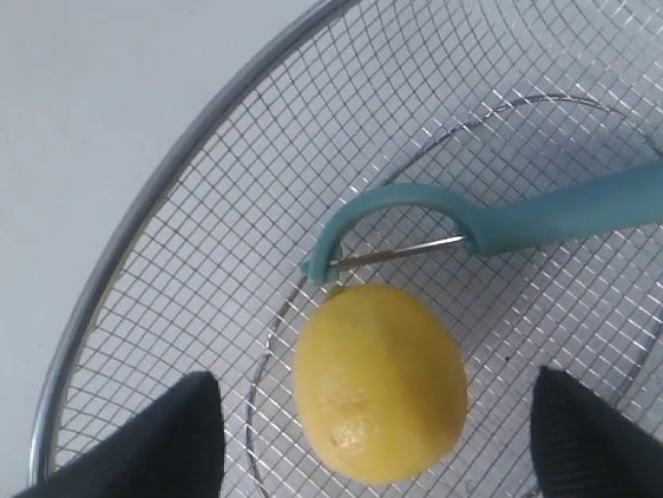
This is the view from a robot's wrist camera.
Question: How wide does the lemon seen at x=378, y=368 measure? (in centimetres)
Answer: Best guess: 5.6 centimetres.

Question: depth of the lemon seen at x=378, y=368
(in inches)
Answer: Depth: 6.8 inches.

